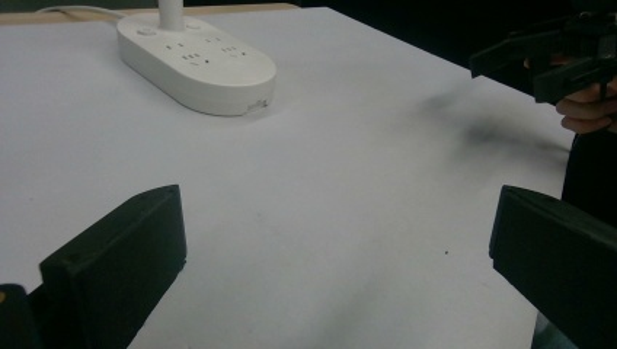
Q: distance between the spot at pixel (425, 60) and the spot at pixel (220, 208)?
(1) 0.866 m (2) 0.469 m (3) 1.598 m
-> 2
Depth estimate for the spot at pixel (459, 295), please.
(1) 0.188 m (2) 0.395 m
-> 1
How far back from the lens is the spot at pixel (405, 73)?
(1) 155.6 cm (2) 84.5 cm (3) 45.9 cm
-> 3
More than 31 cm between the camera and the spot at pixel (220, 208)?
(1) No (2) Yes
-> 1
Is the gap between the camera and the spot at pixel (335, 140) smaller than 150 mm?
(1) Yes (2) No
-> 2
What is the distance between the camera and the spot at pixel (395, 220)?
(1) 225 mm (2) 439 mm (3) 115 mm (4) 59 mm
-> 1
